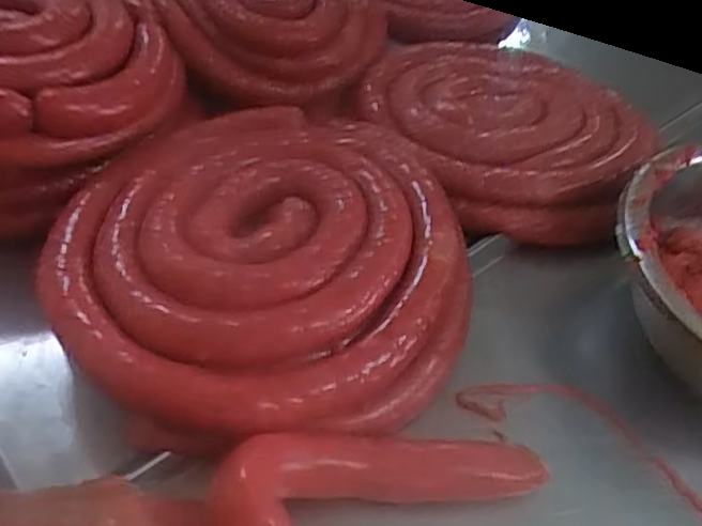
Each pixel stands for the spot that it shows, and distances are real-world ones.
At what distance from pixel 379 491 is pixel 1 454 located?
0.277 meters

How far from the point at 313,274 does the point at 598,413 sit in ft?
0.830

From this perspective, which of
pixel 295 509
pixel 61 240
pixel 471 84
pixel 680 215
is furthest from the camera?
pixel 471 84

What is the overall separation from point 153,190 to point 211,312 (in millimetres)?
137

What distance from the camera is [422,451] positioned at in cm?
47.2

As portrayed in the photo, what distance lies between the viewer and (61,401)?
20.08 inches

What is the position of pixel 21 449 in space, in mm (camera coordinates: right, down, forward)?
(-241, 137, 491)

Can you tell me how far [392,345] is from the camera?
0.489m

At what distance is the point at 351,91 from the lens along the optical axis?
72.6 centimetres

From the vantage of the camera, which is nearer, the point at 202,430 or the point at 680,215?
the point at 202,430

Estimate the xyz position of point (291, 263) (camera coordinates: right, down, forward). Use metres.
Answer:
(-0.044, 0.000, 0.497)

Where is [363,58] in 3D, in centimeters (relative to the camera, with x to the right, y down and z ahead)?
(1.4, -22.6, 74.0)

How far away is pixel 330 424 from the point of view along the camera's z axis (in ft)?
1.531

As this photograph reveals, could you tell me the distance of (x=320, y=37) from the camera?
71.5 cm

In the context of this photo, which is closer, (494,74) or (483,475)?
(483,475)

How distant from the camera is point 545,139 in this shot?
26.31 inches

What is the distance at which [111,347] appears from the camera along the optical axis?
0.461m

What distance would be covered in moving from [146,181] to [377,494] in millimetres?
314

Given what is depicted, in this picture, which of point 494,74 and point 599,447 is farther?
point 494,74

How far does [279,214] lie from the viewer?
1.757 ft

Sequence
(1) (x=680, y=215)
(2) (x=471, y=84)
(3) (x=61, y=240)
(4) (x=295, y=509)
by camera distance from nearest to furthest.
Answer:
1. (4) (x=295, y=509)
2. (3) (x=61, y=240)
3. (1) (x=680, y=215)
4. (2) (x=471, y=84)

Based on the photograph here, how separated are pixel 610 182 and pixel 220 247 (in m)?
0.390

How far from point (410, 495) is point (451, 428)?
7.0 centimetres
